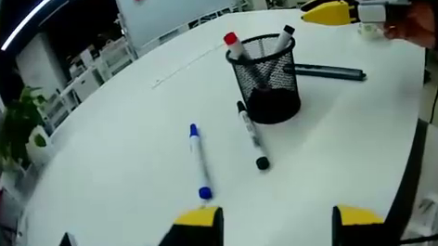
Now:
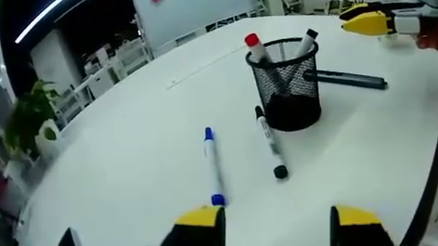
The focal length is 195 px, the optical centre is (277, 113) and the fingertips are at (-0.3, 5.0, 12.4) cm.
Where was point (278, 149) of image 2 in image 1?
[259, 142]
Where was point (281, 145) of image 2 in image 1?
[262, 137]
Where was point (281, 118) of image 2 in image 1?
[262, 111]
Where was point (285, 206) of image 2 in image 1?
[269, 196]
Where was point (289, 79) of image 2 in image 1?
[268, 74]
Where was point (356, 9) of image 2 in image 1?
[319, 0]
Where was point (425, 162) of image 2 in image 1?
[403, 152]
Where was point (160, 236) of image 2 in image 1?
[156, 236]
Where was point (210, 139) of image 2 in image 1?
[195, 135]
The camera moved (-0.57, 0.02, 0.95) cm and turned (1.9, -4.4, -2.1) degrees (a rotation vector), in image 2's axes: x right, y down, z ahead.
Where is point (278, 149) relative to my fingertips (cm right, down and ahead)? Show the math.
Same point in image 1: (259, 142)
Lens distortion: small
Corrected for the turn = (259, 142) rotated by (-1.9, 4.4, 2.1) degrees = (273, 148)
Parallax in x = 273 − 278 = -5 px, too small to triangulate
Depth by eye ≈ 23.3 cm
Right of the camera = (x − centre x) × depth ÷ focal length = (278 − 277) × 23.3 ÷ 195 = 0.1 cm
Down from the camera = (y − centre y) × depth ÷ focal length = (149 − 113) × 23.3 ÷ 195 = 4.3 cm
Offset = (right, down, depth) − fingertips = (0.1, 4.3, 23.3) − (-0.3, 5.0, 12.4) = (0.4, -0.7, 10.9) cm
Would the fingertips close on that exact spot? no
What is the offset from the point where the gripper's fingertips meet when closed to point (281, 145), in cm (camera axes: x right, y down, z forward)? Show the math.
Same point in image 1: (262, 137)
Lens distortion: small
Corrected for the turn = (262, 137) rotated by (-1.9, 4.4, 2.1) degrees = (276, 143)
Parallax in x = 276 − 281 = -5 px, too small to triangulate
Depth by eye ≈ 23.7 cm
Right of the camera = (x − centre x) × depth ÷ focal length = (281 − 277) × 23.7 ÷ 195 = 0.5 cm
Down from the camera = (y − centre y) × depth ÷ focal length = (145 − 113) × 23.7 ÷ 195 = 3.9 cm
Offset = (right, down, depth) − fingertips = (0.5, 3.9, 23.7) − (-0.3, 5.0, 12.4) = (0.8, -1.1, 11.3) cm
Would the fingertips close on that exact spot? no
